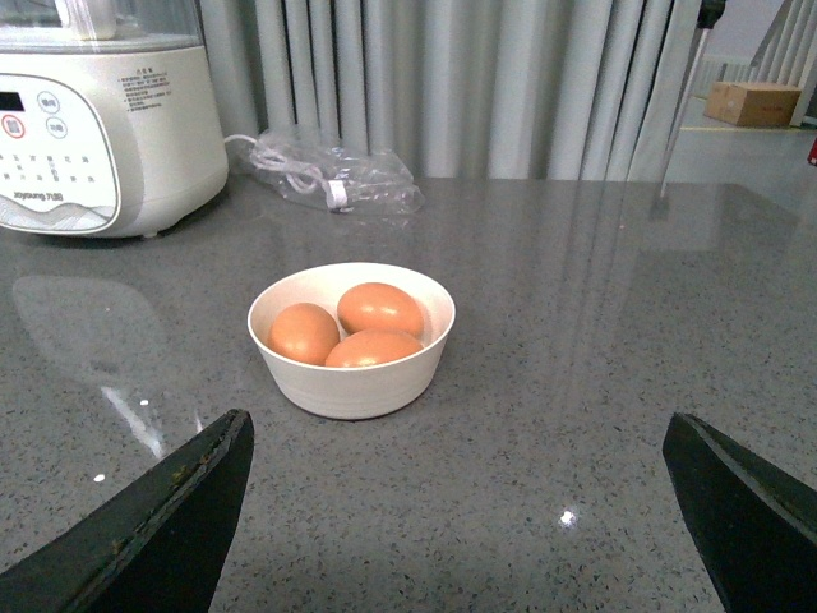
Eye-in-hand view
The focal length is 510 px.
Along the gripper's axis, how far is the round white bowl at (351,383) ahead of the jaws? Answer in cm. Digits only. 12.8
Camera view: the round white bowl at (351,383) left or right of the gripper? left
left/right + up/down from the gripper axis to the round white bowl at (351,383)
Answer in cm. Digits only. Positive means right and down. -3.7, 8.9
